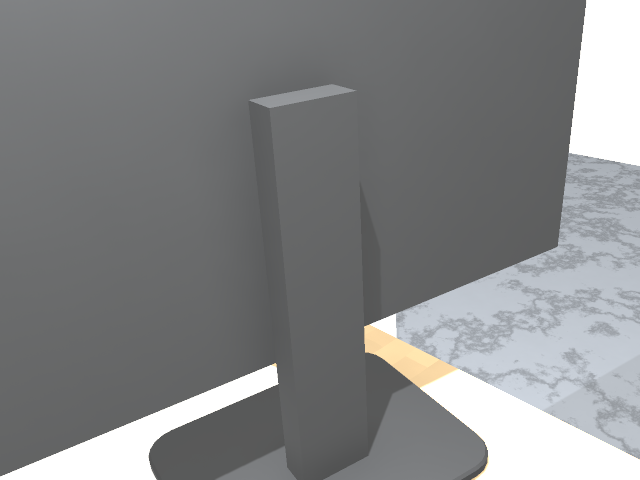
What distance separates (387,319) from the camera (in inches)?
72.02

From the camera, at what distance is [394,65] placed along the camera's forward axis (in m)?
0.392

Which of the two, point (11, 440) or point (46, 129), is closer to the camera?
point (46, 129)

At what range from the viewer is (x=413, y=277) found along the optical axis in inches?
18.38

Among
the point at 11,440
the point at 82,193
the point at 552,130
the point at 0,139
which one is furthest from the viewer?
the point at 552,130

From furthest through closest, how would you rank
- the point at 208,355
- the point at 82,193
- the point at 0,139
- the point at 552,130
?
the point at 552,130, the point at 208,355, the point at 82,193, the point at 0,139

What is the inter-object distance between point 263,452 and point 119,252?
217mm

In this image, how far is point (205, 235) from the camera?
362 millimetres

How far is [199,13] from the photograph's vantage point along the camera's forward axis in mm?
317

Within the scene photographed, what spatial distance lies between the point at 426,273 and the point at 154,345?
0.208m

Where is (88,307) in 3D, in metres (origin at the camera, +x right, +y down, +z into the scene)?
(-0.124, 0.036, 0.339)

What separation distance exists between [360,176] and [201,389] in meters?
0.169

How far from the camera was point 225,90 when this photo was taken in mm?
338

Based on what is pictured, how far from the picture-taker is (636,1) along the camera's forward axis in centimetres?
316.8

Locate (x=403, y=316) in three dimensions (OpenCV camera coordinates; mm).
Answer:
(294, 269, 2219)

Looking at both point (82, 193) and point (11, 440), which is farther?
point (11, 440)

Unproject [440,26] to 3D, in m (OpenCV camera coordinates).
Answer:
(0.077, -0.136, 0.401)

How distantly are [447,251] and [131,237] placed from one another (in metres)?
0.242

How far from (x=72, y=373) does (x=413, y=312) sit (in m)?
1.957

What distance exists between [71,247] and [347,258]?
159mm

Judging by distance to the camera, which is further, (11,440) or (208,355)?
(208,355)

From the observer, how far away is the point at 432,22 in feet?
1.300

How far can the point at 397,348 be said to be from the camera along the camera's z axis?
605mm
